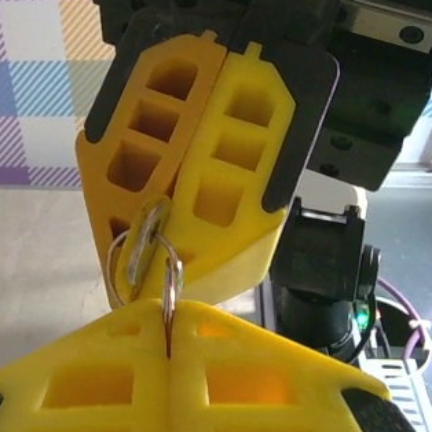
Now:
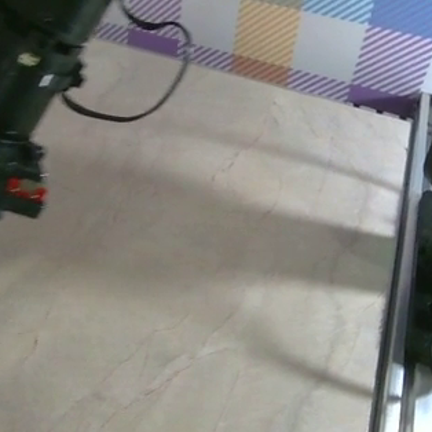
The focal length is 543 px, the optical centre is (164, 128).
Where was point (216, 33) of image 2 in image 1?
[62, 153]
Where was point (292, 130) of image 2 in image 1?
hidden
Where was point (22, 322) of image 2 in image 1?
out of view
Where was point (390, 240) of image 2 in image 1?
[252, 315]
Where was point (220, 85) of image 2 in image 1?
[75, 205]
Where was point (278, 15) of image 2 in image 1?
hidden
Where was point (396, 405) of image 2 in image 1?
out of view
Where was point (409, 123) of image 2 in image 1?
hidden
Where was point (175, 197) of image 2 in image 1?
[49, 335]
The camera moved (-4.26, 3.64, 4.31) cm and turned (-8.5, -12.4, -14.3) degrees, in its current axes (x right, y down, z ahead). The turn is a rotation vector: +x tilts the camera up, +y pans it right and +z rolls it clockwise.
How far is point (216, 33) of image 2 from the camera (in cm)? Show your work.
Same point in image 1: (62, 153)
Lens distortion: small
With the camera's turn undone = (62, 153) rotated by (8.5, 12.4, 14.3) degrees = (186, 62)
Disparity in x = 186 − 216 = -30 px
Pixels from centre = 186 − 164 = 22 px
Depth = (focal length × move right − pixels from centre × move ahead) ÷ disparity = (543 × (-4.26) − 22 × 4.31) ÷ (-30) = (-2313.18 − 94.82) ÷ (-30) = -2408 ÷ (-30) = 80.3 cm
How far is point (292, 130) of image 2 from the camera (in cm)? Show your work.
Same point in image 1: hidden, so can't triangulate
Estimated depth ≈ 63.6 cm
